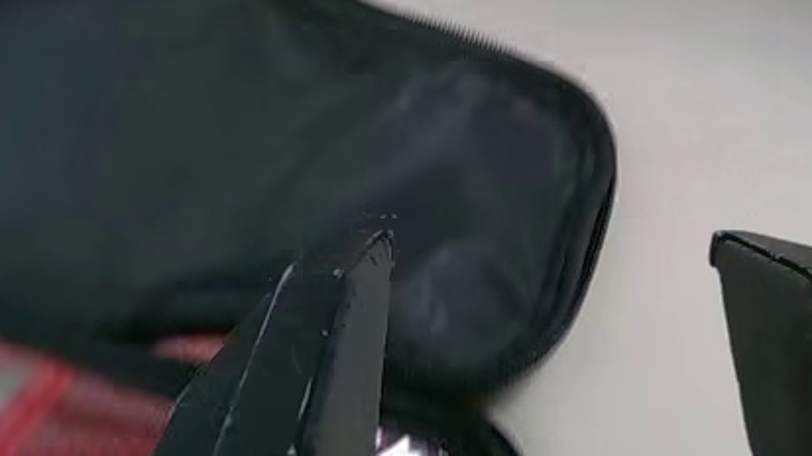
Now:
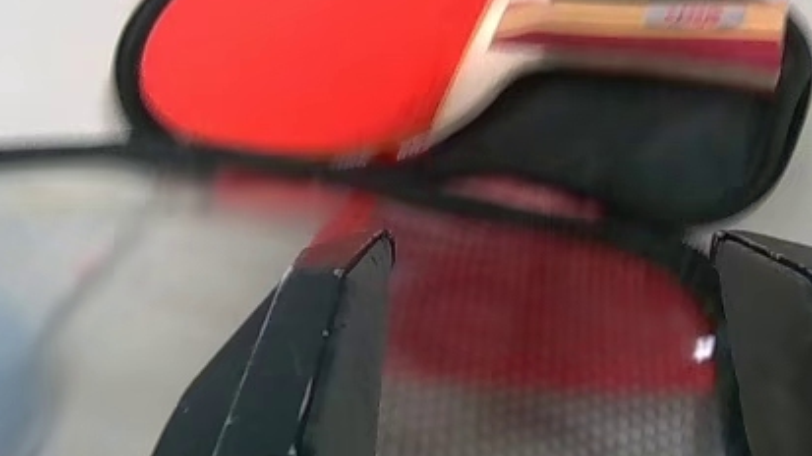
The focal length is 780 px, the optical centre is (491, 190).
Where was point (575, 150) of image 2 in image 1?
hidden
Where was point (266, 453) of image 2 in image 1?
on the gripper
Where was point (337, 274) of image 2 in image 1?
on the gripper
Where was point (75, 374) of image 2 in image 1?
out of view
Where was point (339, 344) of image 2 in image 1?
on the gripper
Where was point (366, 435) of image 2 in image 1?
on the gripper
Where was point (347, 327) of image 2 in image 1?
on the gripper
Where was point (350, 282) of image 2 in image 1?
on the gripper
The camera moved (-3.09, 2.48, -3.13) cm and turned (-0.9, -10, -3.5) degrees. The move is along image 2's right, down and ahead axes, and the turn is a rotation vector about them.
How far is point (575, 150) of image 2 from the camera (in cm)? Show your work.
In image 1: hidden, so can't triangulate
Depth ≈ 25.5 cm
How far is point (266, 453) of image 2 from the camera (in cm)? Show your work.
In image 1: it moves with the camera, so can't triangulate
Depth ≈ 6.0 cm
